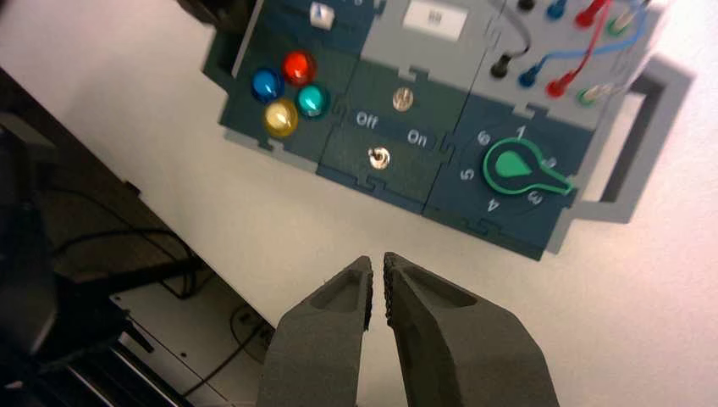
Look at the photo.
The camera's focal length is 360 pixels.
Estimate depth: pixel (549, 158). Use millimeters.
Roughly 281 mm.

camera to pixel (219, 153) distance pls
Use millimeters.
Depth: 442 mm.

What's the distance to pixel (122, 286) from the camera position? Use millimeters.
It's 603 mm away.

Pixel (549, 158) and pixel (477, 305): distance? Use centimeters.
Roughly 23.6 cm in a straight line.

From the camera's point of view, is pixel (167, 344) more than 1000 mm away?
nope

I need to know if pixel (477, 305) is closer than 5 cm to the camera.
nope

